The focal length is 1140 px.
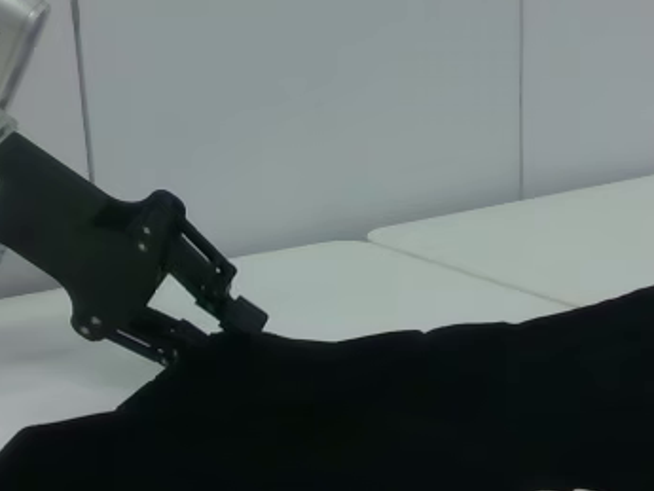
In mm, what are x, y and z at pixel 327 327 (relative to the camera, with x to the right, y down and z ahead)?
(0, 50, 699)

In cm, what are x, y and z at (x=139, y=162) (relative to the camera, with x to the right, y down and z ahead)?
(-13.8, -6.1, 83.7)

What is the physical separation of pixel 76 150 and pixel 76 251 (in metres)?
0.27

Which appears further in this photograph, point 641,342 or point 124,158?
point 124,158

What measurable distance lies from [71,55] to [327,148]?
0.22 meters

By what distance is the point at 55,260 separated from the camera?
560 mm

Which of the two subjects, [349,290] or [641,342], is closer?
[641,342]

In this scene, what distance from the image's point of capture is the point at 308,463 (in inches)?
19.16

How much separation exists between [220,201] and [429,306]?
0.22 meters

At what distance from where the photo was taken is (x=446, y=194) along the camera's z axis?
39.02 inches

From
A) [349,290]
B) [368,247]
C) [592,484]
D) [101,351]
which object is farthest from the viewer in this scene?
[368,247]

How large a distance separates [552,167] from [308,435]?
0.59 m

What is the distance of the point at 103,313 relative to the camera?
56.5 cm

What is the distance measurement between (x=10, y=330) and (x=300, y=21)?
32.8 centimetres

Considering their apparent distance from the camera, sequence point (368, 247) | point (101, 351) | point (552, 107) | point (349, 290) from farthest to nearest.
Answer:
1. point (552, 107)
2. point (368, 247)
3. point (349, 290)
4. point (101, 351)

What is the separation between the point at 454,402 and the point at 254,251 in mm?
387

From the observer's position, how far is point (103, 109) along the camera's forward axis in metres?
0.81

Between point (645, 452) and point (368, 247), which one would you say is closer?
point (645, 452)

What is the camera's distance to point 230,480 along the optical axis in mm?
473

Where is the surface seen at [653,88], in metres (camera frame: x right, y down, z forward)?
(0.303, -0.147, 1.083)

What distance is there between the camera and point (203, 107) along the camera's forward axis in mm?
854

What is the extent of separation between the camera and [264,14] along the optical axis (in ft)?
2.82

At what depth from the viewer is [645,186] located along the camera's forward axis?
41.63 inches
